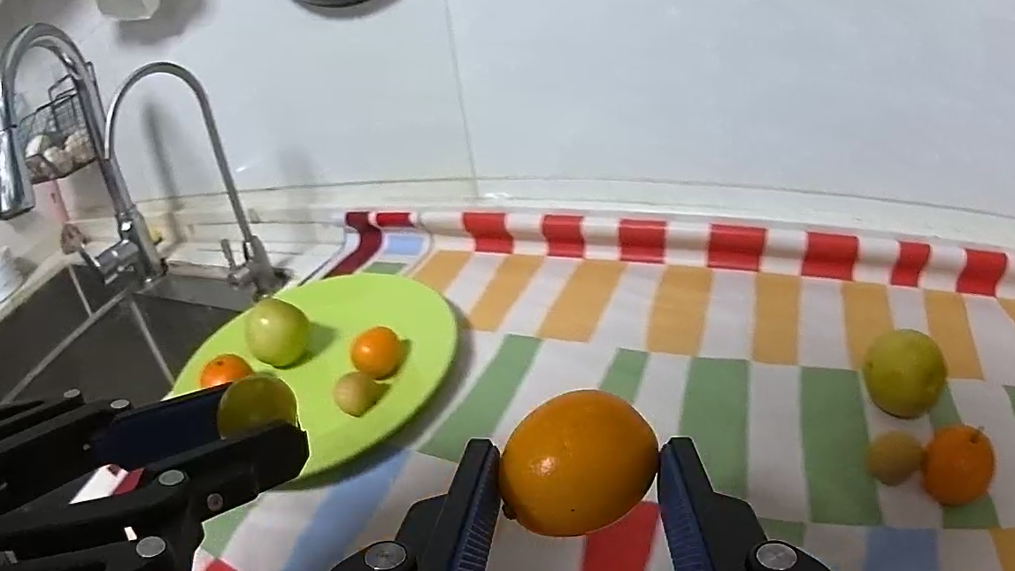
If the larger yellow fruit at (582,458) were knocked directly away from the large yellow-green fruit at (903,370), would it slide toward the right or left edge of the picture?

left

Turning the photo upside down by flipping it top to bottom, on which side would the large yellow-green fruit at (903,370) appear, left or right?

right

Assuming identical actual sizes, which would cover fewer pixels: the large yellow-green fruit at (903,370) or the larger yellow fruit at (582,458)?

the large yellow-green fruit

